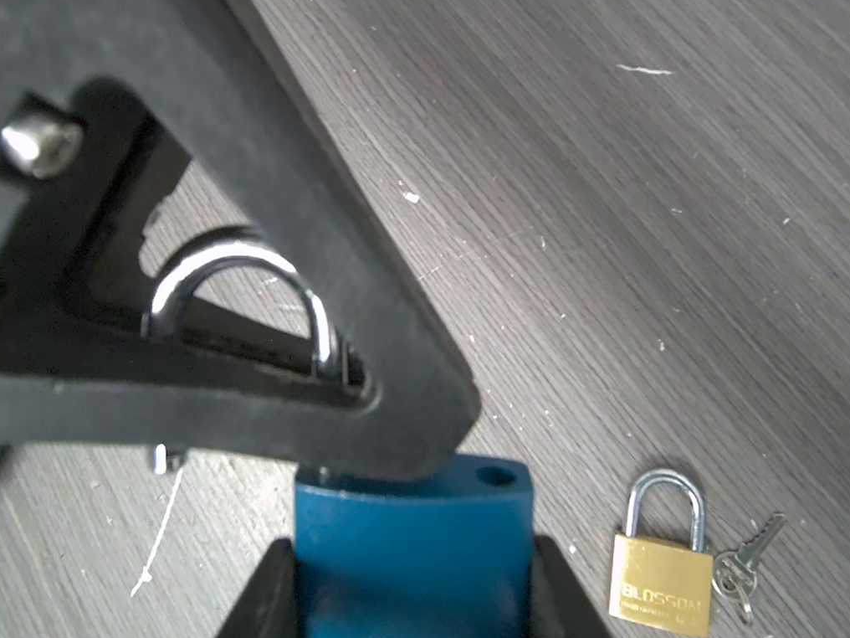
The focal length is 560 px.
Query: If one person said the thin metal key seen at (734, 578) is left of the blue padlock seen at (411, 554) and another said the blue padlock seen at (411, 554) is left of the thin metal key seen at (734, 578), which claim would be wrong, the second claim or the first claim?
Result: The first claim
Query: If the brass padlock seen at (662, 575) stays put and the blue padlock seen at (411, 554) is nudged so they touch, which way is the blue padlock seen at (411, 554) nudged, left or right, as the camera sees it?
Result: Right
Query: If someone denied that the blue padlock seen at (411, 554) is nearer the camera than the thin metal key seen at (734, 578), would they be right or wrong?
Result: Wrong
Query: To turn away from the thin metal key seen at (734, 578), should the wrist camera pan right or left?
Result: Left
